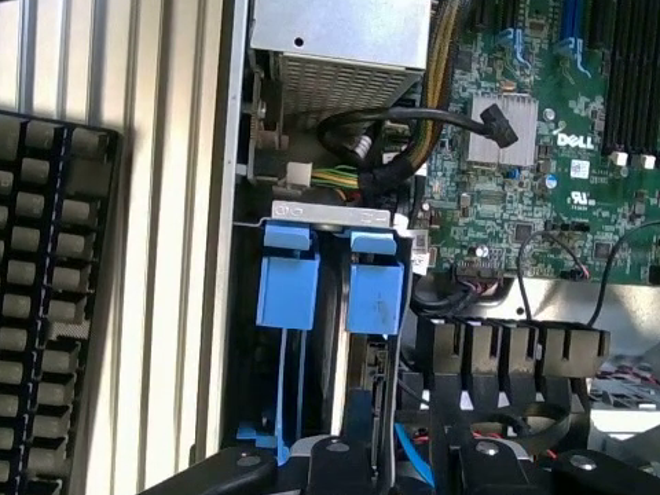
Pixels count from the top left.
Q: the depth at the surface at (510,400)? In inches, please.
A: 10.8 in
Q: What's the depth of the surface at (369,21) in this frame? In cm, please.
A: 19.1 cm
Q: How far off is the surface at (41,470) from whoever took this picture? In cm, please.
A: 32.9 cm
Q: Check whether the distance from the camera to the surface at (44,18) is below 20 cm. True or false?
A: False
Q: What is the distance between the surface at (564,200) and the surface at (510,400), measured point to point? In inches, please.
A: 6.0 in
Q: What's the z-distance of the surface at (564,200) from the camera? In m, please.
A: 0.358 m
